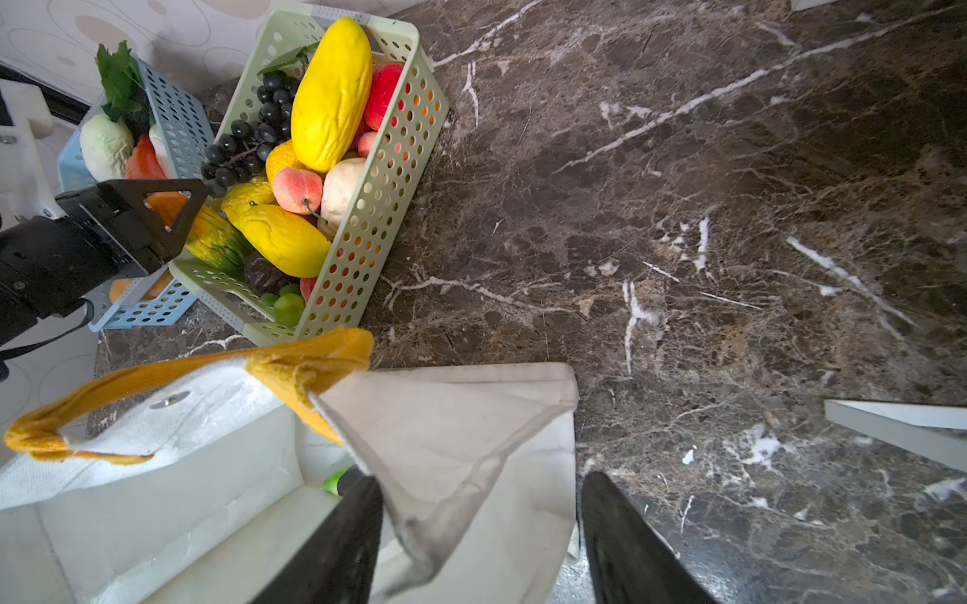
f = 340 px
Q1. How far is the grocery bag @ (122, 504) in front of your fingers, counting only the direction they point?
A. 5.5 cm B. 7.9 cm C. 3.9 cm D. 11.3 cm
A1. B. 7.9 cm

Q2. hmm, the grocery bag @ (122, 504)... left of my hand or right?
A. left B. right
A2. A. left

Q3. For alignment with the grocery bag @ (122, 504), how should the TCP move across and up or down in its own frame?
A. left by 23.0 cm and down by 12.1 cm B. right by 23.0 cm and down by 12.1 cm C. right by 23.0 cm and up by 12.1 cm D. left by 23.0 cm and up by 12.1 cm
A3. A. left by 23.0 cm and down by 12.1 cm

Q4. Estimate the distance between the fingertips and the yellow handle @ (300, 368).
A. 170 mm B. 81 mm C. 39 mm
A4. B. 81 mm

